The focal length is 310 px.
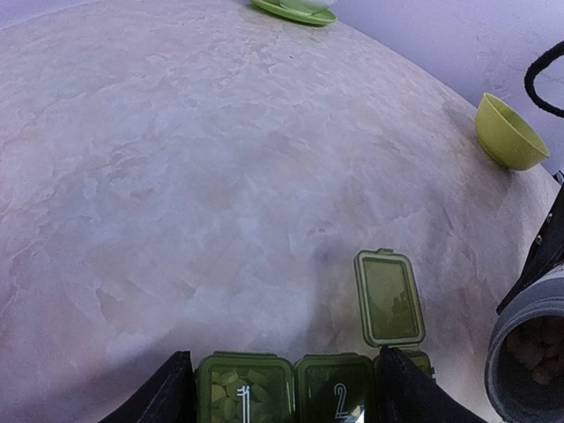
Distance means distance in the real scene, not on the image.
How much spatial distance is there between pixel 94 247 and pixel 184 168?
63 mm

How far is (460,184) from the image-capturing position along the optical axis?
0.789 feet

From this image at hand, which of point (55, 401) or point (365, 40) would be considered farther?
point (365, 40)

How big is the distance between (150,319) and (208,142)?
4.19 inches

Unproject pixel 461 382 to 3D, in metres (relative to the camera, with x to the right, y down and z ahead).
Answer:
(0.091, 0.086, 0.124)

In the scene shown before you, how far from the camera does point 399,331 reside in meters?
0.109

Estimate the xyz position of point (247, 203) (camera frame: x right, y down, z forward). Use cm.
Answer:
(-1.8, -0.4, 15.5)

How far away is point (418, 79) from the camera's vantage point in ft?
1.290

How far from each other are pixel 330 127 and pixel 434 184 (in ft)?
0.302

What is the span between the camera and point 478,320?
0.152m

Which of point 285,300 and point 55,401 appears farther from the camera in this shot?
point 285,300

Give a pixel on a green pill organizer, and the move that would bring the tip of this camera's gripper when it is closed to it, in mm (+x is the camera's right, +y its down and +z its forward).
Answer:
(291, 388), offset (1, 1, -12)

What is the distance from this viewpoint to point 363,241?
16.3cm

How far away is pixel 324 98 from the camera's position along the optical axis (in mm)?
253

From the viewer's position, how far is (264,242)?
0.143 metres

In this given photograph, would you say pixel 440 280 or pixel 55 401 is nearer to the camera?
pixel 55 401

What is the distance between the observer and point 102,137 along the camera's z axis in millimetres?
152

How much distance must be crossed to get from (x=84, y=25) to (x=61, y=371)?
1.028 ft

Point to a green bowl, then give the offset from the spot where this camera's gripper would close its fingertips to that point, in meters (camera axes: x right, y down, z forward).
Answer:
(509,134), offset (0.244, -0.135, 0.173)
